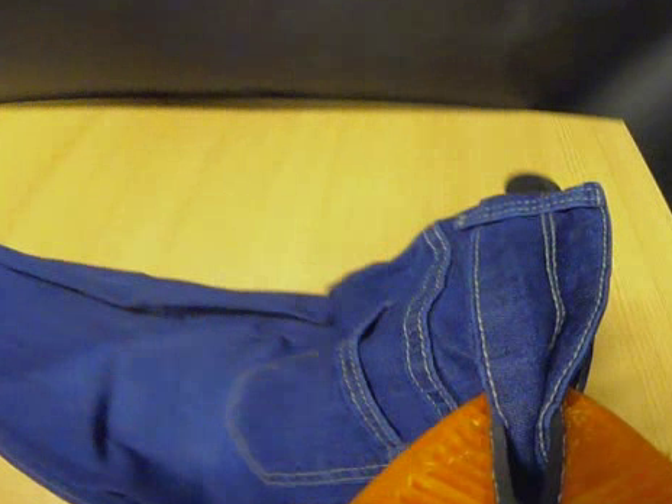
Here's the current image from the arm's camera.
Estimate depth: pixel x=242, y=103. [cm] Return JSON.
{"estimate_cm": 47.2}
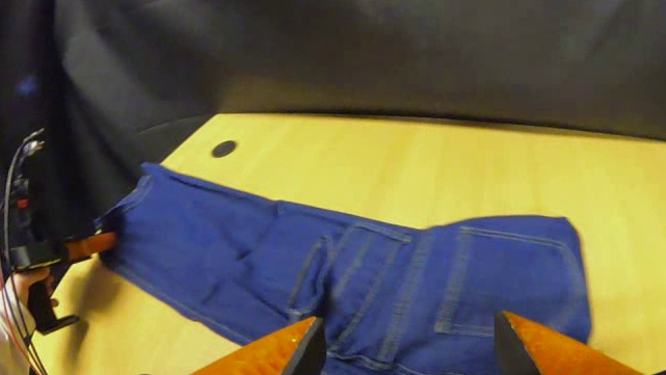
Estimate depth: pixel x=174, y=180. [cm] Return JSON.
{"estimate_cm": 54.2}
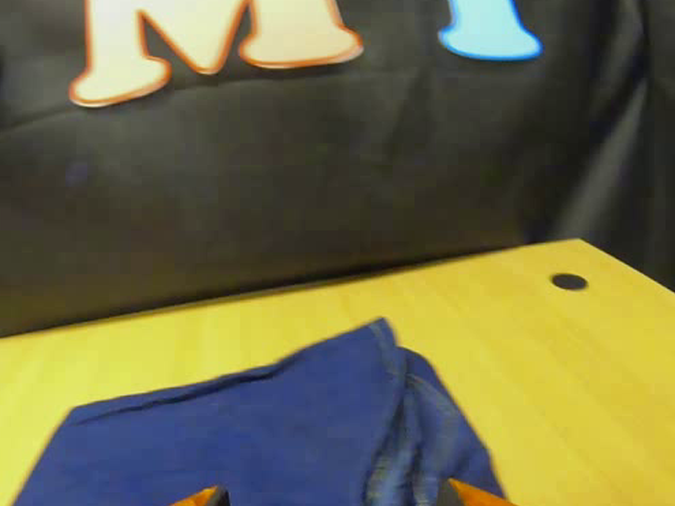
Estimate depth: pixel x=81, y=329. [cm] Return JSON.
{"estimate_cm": 55.2}
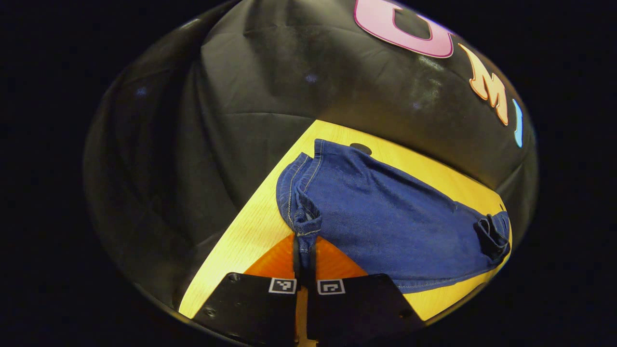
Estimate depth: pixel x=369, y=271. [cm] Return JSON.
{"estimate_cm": 11.5}
